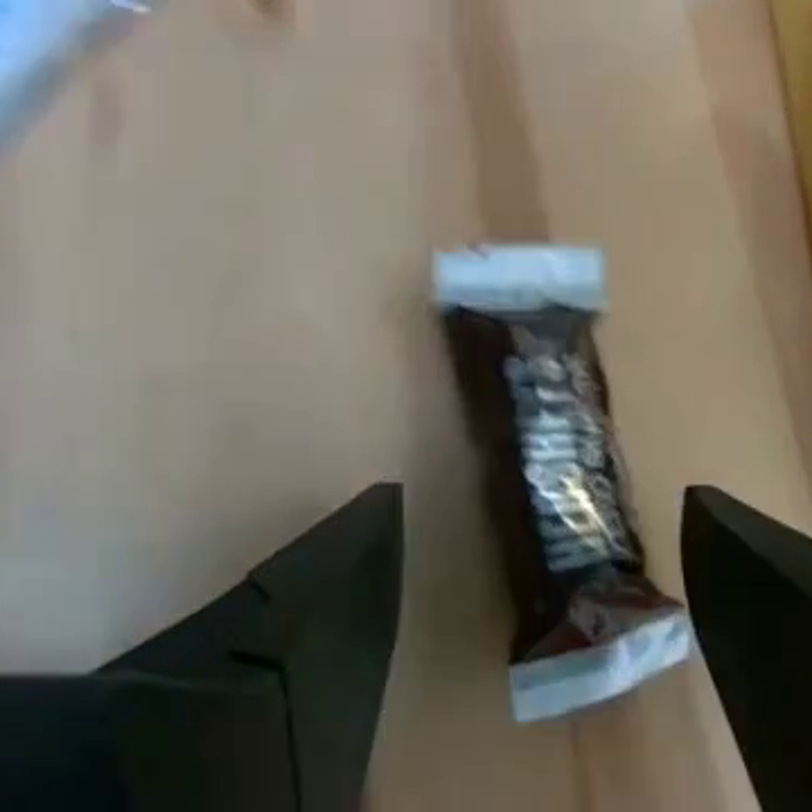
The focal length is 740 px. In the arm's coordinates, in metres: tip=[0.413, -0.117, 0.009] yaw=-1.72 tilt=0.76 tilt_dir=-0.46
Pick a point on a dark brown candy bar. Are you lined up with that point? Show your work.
Dark brown candy bar: at (560, 472)
Where the gripper would land if lowered vertically: (554, 530)
Gap right in the image: about 0.001 m
Gap up in the image: about 0.009 m
Image right, in the arm's axes = (cos(yaw), sin(yaw)) = (cos(-1.72), sin(-1.72)) = (-0.149, -0.989)
Image up, in the arm's axes = (-sin(yaw), cos(yaw)) = (0.989, -0.149)
Move = gap right * image right + gap up * image up = 0.001 * (-0.149, -0.989) + 0.009 * (0.989, -0.149) = (0.009, -0.002) m
Target = tip + move = (0.413, -0.117) + (0.009, -0.002) = (0.422, -0.119) m
Length of the move = sqrt(0.009^2 + (-0.002)^2) = 0.009 m
Lined up (within 0.02 m)? 0.009 < 0.02, so yes
